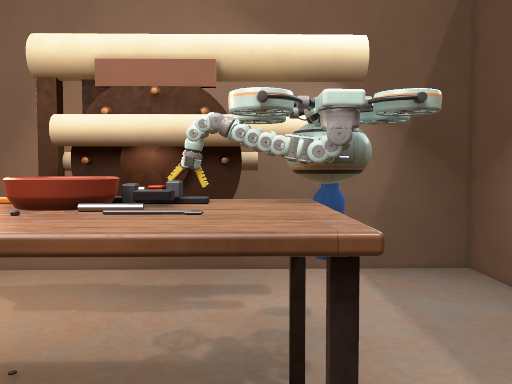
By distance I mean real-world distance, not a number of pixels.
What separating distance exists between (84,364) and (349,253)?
171.7 cm

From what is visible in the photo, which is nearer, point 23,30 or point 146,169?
point 146,169

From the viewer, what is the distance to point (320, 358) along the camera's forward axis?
7.209 feet

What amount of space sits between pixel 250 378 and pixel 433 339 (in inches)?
41.89

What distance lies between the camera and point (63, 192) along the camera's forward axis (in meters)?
1.31

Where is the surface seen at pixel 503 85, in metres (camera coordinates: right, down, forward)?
(1.948, -0.838, 3.635)

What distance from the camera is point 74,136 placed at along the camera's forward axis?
8.319ft

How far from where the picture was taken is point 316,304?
10.084 ft

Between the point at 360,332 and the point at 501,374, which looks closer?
the point at 501,374

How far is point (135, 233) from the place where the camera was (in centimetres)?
88.3

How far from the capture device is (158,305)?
3053mm

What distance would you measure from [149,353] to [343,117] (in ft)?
4.95

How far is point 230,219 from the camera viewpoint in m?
1.10

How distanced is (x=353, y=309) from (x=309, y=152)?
730mm

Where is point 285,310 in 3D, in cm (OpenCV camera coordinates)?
(18.8, 75.5, 294.4)

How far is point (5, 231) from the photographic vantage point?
89.3 cm

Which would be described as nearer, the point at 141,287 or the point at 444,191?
the point at 141,287

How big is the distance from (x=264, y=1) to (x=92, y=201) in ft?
10.55

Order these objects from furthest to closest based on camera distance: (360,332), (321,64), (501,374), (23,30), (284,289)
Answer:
(23,30), (284,289), (321,64), (360,332), (501,374)

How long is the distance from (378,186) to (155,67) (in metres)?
2.33

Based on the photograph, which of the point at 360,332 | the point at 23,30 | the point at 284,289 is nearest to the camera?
the point at 360,332

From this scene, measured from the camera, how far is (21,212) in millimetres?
1285

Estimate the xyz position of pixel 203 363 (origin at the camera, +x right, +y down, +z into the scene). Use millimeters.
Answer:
(-243, 795, 2142)
